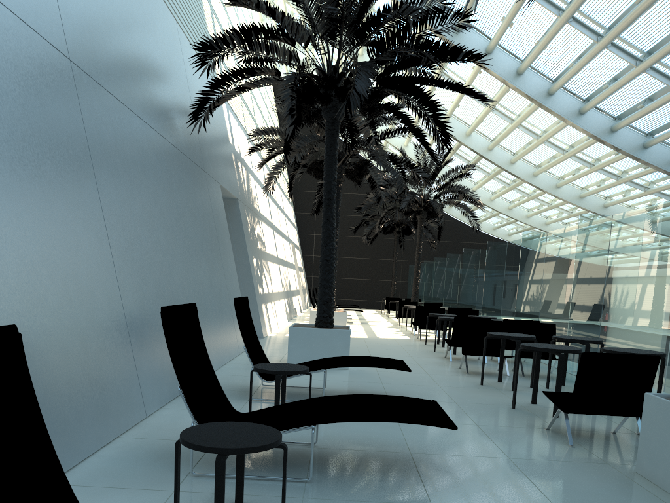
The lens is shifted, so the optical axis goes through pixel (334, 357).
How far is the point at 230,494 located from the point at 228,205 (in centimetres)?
1070

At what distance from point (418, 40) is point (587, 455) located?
599 cm

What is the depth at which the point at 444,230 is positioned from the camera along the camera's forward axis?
33.6 meters

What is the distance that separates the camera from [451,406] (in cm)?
676

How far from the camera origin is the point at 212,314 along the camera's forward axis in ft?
28.9

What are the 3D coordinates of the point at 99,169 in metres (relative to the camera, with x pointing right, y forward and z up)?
(-2.19, 5.32, 1.76)

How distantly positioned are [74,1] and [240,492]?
4.96m

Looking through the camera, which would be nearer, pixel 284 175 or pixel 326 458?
pixel 326 458

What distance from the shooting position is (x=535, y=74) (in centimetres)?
1471

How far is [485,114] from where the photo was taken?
1819 cm

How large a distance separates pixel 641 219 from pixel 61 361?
7.62 m

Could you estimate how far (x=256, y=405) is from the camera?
20.6 feet

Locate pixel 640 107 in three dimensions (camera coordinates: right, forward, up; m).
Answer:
(7.24, 13.50, 5.91)

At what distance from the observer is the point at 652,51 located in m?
11.7

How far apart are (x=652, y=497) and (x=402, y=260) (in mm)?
30660

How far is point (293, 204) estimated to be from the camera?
33502 millimetres

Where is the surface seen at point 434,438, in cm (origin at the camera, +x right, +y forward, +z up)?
(91, 526, -74)

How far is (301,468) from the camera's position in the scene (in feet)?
13.8

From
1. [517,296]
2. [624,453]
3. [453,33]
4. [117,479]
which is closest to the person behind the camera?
[117,479]

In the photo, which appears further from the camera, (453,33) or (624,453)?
(453,33)

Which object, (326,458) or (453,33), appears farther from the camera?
(453,33)

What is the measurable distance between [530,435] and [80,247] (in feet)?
14.5

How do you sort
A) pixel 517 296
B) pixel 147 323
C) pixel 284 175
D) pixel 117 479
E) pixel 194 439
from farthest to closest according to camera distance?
pixel 284 175, pixel 517 296, pixel 147 323, pixel 117 479, pixel 194 439
